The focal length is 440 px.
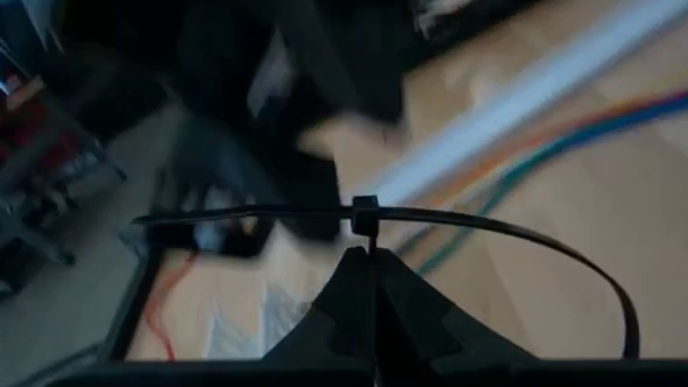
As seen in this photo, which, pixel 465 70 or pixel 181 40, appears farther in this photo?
pixel 465 70

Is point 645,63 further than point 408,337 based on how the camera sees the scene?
Yes

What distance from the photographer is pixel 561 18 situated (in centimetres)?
45.0

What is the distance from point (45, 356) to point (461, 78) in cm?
254.4

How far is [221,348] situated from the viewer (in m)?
0.300

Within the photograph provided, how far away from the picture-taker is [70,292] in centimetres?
258.7

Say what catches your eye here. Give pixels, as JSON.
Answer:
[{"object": "thin black ziptie", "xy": [443, 221]}]

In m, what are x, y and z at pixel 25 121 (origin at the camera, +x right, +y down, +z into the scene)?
(-2.501, -0.561, 3.380)

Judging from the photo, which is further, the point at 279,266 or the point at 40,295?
the point at 40,295

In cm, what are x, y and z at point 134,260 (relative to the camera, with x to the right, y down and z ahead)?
(-117.7, 37.7, 244.2)

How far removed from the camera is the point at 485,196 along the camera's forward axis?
0.323 m

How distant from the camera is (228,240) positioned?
7.63 inches

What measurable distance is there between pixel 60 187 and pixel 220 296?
162.70 inches

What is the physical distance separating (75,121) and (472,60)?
3.856 m

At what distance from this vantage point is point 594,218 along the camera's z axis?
10.41 inches

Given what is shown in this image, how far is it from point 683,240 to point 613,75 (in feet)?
0.567

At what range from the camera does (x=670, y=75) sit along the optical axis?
1.040 feet

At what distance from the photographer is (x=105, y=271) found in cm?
253.0
